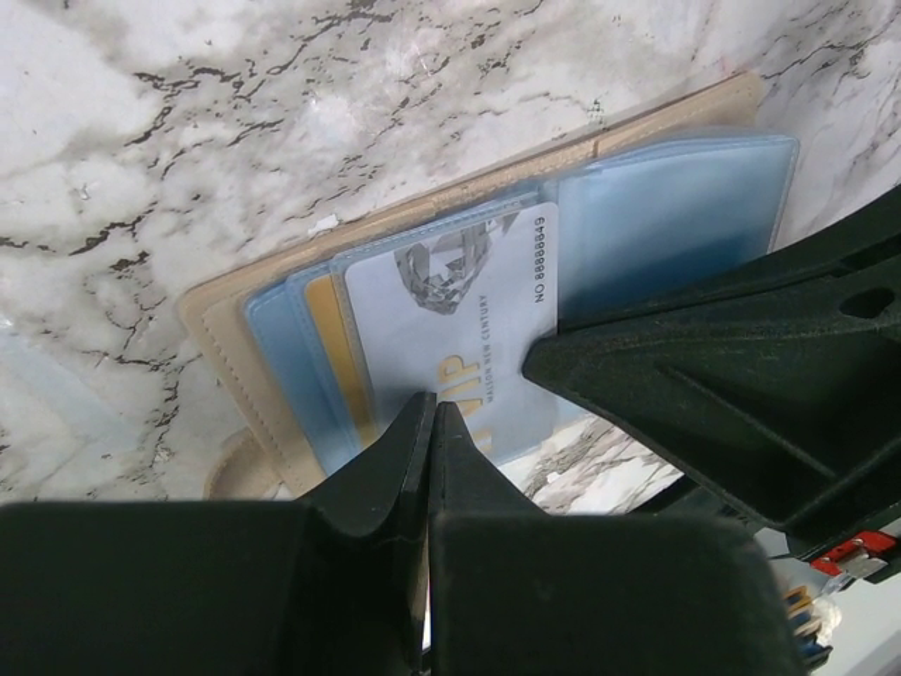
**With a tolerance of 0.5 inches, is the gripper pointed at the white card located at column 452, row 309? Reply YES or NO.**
NO

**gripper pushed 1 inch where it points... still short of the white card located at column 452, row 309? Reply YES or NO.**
NO

